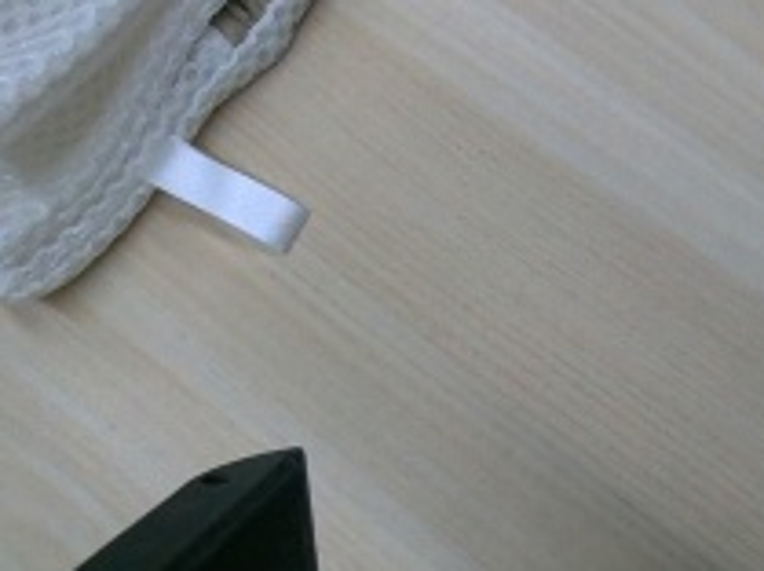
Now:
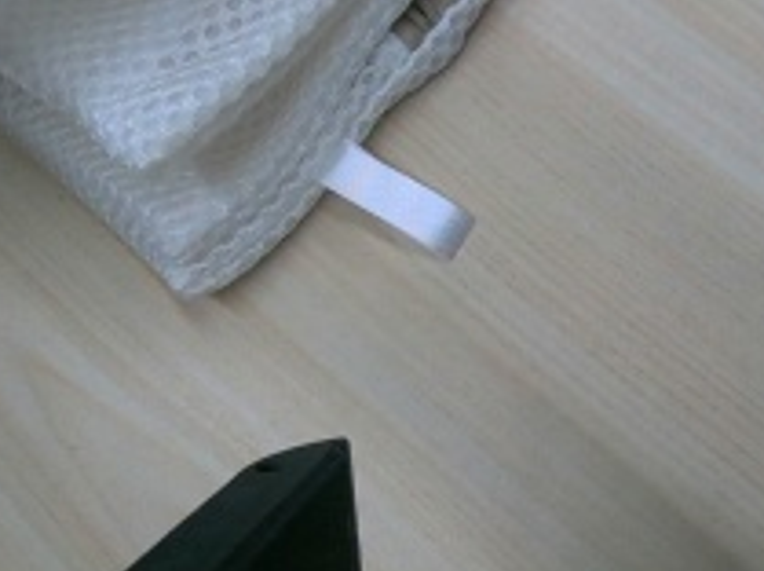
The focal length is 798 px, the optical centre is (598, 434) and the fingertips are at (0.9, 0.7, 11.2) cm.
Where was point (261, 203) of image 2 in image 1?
[86, 203]
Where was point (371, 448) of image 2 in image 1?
[218, 447]
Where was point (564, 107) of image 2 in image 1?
[395, 98]
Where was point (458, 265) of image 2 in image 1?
[295, 258]
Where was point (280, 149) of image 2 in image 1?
[101, 148]
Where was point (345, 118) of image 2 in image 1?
[170, 115]
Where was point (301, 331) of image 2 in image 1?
[139, 332]
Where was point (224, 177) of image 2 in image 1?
[46, 178]
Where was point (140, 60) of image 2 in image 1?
out of view
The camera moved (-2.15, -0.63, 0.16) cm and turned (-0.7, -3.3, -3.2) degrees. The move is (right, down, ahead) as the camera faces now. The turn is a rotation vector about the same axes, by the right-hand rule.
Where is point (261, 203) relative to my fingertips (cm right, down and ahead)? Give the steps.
Same point in image 1: (86, 203)
Lens distortion: small
Corrected for the turn = (86, 203) rotated by (0.7, 3.3, 3.2) degrees = (160, 174)
Disparity in x = 160 − 261 = -101 px
Pixels from centre = 160 − 598 = -438 px
Depth = (focal length × move right − pixels from centre × move ahead) ÷ disparity = (798 × (-2.15) − (-438) × 0.16) ÷ (-101) = (-1715.7 − (-70.08)) ÷ (-101) = -1645.62 ÷ (-101) = 16.3 cm
Right of the camera = (x − centre x) × depth ÷ focal length = (261 − 598) × 16.3 ÷ 798 = -6.9 cm
Down from the camera = (y − centre y) × depth ÷ focal length = (203 − 434) × 16.3 ÷ 798 = -4.7 cm
From the fingertips = (right, down, depth) − fingertips = (-6.9, -4.7, 16.3) − (0.9, 0.7, 11.2) = (-7.8, -5.4, 5.1) cm
If I closed now, would that point be between the fingertips? no
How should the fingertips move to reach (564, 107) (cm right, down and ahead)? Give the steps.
Same point in image 1: (395, 98)
Lens distortion: small
Corrected for the turn = (395, 98) rotated by (0.7, 3.3, 3.2) degrees = (461, 81)
Disparity in x = 461 − 564 = -103 px
Pixels from centre = 461 − 598 = -137 px
Depth = (focal length × move right − pixels from centre × move ahead) ÷ disparity = (798 × (-2.15) − (-137) × 0.16) ÷ (-103) = (-1715.7 − (-21.92)) ÷ (-103) = -1693.78 ÷ (-103) = 16.4 cm
Right of the camera = (x − centre x) × depth ÷ focal length = (564 − 598) × 16.4 ÷ 798 = -0.7 cm
Down from the camera = (y − centre y) × depth ÷ focal length = (107 − 434) × 16.4 ÷ 798 = -6.7 cm
From the fingertips = (right, down, depth) − fingertips = (-0.7, -6.7, 16.4) − (0.9, 0.7, 11.2) = (-1.6, -7.4, 5.2) cm
If I closed now, would that point be between the fingertips? no
